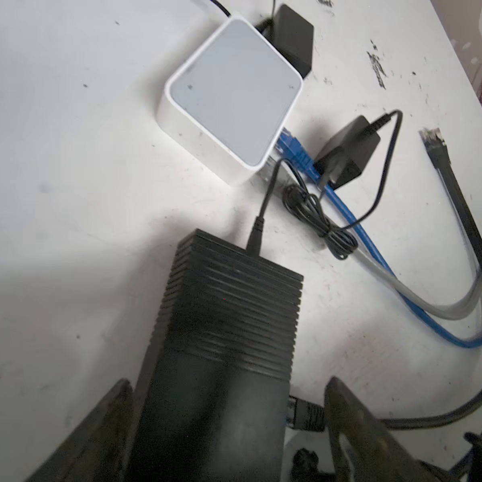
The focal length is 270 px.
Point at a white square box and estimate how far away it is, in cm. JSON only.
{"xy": [230, 95], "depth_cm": 16.6}
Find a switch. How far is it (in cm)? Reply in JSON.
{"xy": [230, 301], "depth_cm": 12.5}
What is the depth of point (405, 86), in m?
0.342
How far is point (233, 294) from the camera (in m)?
0.126
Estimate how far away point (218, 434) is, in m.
0.107
